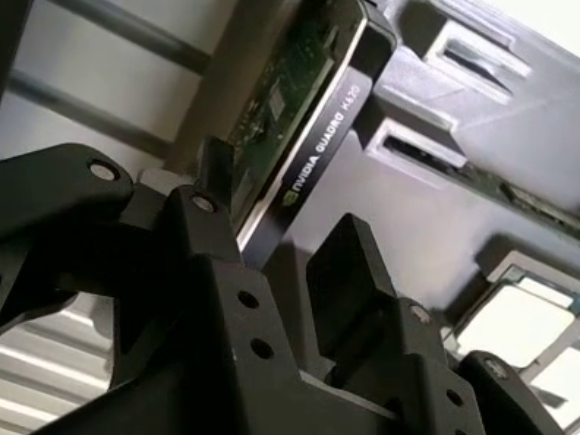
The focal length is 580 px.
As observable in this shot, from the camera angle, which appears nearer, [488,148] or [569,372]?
[488,148]

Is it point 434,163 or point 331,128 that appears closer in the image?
point 331,128

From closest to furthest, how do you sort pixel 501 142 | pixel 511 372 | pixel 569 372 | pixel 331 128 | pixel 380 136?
pixel 511 372, pixel 331 128, pixel 380 136, pixel 501 142, pixel 569 372

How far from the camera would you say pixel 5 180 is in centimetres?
8.9

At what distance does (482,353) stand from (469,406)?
0.026 metres

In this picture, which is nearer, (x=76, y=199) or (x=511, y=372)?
(x=76, y=199)

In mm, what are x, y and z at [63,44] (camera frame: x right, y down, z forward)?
(-83, -63, 207)

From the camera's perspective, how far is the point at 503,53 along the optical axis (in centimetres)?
19.1

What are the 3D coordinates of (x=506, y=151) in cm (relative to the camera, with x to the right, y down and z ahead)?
(8.5, -2.6, 23.4)

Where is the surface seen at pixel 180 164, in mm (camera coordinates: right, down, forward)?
(-43, -21, 229)

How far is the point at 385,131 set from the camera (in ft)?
0.665

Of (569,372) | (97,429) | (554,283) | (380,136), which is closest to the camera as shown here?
(97,429)

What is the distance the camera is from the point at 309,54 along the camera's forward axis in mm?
153

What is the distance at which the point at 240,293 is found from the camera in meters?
0.089

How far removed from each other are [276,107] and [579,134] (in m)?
0.135

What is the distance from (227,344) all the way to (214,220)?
0.125 feet

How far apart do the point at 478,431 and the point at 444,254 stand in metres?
0.173

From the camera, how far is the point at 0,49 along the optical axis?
0.189 metres

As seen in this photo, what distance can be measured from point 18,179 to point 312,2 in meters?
0.102

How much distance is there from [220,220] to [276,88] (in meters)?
0.071

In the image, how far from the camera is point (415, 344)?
4.42 inches

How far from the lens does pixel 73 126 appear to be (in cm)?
22.4

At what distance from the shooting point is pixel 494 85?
0.195 metres
